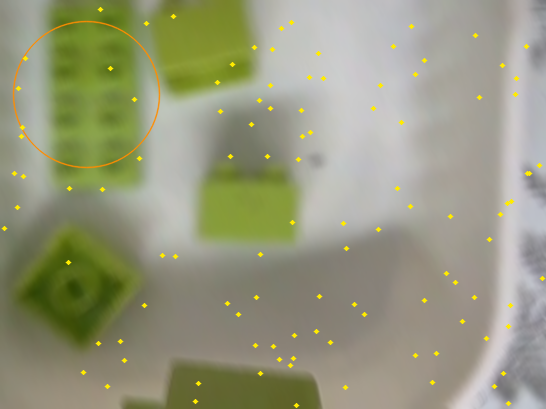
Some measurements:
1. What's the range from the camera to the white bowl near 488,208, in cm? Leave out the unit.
19.5
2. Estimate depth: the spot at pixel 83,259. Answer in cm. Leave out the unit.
21.2
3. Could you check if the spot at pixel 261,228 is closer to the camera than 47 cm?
Yep
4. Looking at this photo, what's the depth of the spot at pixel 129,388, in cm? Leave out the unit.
22.5
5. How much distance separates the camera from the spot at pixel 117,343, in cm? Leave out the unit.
23.3
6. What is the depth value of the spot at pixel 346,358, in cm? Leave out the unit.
23.7
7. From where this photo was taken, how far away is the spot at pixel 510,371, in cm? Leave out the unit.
24.1
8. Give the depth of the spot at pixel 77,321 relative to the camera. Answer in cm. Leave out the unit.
21.2
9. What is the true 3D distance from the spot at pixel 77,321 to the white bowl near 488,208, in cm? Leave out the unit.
13.3
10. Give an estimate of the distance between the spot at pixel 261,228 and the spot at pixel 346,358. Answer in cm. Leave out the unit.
6.6
